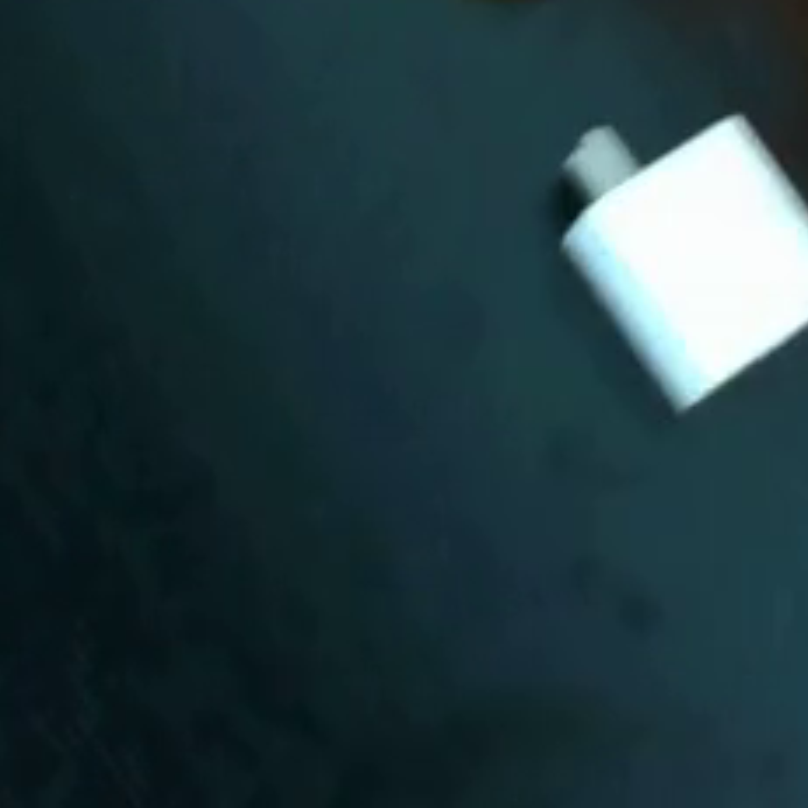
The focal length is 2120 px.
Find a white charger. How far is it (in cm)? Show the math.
Position in the image: (704, 250)
Edges: (601, 299), (781, 171)
Apparent span = √((781 - 601)² + (299 - 171)²) = 221 px
Actual span ≈ 5.3 cm
Depth = focal length · actual span / apparent span = 2120 · 5.3 / 221 = 50.8 cm
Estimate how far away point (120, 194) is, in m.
0.489
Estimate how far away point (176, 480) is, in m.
0.475
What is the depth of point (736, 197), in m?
0.503
